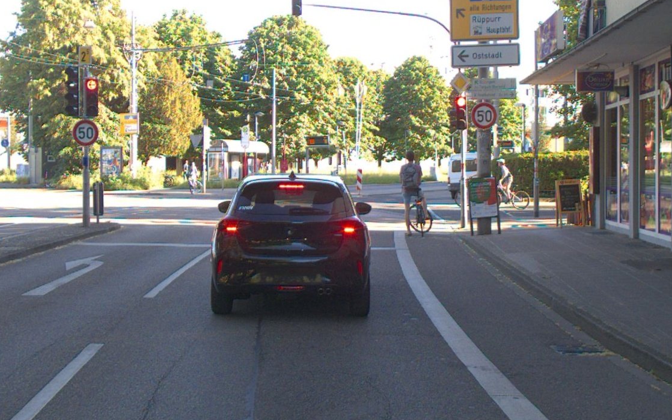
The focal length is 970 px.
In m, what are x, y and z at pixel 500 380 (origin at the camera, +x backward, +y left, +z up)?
(-7.44, -1.25, -1.23)

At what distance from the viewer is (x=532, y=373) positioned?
304 inches

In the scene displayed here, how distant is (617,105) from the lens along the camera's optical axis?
66.3 feet

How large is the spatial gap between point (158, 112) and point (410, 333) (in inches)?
2344

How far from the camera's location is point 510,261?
1494cm

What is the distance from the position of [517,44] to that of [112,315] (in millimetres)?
14177

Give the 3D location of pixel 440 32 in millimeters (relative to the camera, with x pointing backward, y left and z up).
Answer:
(-22030, -2395, 3871)

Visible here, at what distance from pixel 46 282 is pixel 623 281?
736cm

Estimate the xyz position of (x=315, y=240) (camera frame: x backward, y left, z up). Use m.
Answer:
(-9.91, 0.21, -0.30)

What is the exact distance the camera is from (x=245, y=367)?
773cm

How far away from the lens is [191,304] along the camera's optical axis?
11.0 meters

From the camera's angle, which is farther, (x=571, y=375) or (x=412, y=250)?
(x=412, y=250)

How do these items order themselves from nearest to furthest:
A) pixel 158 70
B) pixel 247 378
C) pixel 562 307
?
1. pixel 247 378
2. pixel 562 307
3. pixel 158 70

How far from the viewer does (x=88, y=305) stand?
10.8 m

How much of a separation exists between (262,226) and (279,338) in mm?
1387

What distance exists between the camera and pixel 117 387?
6.99 metres

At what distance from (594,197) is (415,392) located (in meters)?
17.3

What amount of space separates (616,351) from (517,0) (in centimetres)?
1429

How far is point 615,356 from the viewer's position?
848cm

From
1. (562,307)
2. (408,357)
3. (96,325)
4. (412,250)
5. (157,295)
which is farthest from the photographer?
(412,250)

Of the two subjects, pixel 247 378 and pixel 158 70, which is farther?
pixel 158 70

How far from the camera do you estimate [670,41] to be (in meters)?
15.2

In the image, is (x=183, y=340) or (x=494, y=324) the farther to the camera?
(x=494, y=324)
